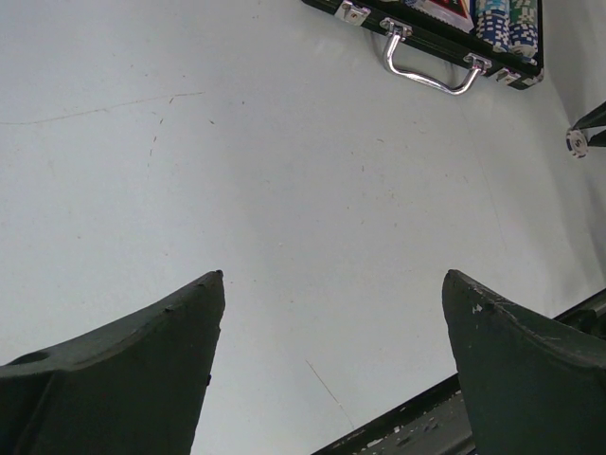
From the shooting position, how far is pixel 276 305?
33.9 cm

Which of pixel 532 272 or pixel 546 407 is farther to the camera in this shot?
pixel 532 272

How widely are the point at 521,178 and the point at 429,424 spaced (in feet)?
0.97

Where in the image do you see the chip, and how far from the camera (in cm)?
(577,142), 50.5 cm

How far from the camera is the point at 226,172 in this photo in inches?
13.36

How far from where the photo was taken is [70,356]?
7.7 cm

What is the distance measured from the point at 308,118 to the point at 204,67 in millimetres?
97

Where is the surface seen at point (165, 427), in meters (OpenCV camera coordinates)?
(-0.033, 0.049, 0.101)

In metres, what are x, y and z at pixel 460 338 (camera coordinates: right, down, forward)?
(0.049, 0.035, 0.123)

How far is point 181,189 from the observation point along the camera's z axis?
325mm

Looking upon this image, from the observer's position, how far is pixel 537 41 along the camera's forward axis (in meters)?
0.45

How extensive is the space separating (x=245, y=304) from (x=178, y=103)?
0.17 meters

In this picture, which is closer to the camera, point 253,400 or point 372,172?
point 253,400

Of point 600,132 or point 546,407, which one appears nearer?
point 546,407

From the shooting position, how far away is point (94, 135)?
1.014 feet

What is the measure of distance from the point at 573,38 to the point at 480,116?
240mm

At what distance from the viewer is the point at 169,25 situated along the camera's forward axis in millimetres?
340

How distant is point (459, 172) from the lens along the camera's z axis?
0.43 meters
